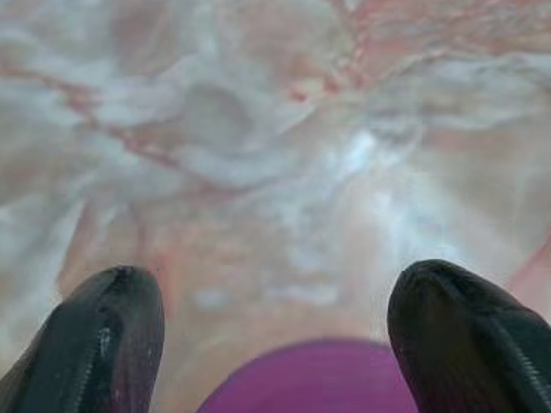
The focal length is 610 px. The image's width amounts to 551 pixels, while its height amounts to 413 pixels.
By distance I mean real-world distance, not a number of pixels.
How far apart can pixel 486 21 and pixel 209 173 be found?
0.750ft

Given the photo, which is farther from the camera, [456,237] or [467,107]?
[467,107]

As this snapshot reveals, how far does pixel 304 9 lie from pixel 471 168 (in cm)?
18.4

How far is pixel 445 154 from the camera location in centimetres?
31.0

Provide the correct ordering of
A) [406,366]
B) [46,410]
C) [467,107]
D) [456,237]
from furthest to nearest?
[467,107]
[456,237]
[406,366]
[46,410]

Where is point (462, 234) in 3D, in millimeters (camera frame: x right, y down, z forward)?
(82, 13, 271)

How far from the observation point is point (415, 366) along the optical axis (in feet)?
0.32

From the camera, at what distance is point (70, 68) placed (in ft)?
1.22

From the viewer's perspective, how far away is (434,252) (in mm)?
262

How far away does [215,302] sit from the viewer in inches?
9.50

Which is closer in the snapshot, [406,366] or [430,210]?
[406,366]

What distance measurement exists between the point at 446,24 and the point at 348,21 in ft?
0.21

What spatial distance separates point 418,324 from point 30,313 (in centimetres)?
18.8

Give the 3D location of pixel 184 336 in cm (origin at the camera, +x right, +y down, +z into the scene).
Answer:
(-3.6, 5.1, 22.9)

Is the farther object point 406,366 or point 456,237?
point 456,237

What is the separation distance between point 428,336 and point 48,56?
35.4cm

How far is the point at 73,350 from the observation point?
0.217ft

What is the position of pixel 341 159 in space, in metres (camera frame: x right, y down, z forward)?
(0.033, -0.024, 0.307)

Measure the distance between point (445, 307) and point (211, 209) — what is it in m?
0.20

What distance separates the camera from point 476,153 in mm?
311

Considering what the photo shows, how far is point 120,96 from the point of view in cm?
34.7

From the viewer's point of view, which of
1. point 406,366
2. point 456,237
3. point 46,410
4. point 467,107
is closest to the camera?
point 46,410

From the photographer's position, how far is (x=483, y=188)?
11.52 inches
